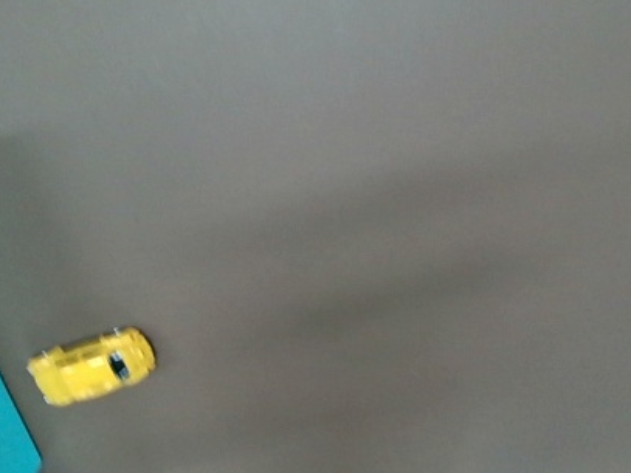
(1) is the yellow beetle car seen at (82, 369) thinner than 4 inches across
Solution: Yes
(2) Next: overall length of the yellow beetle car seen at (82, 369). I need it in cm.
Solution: 10.5 centimetres
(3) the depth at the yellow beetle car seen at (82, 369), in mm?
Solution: 510 millimetres
